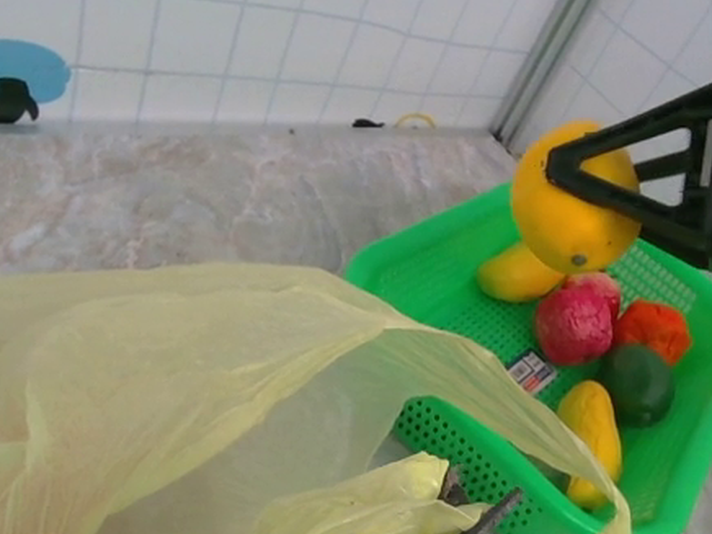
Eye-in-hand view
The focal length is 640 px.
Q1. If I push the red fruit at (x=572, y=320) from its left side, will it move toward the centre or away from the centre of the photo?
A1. away from the centre

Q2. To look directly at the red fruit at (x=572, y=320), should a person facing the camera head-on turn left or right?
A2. left

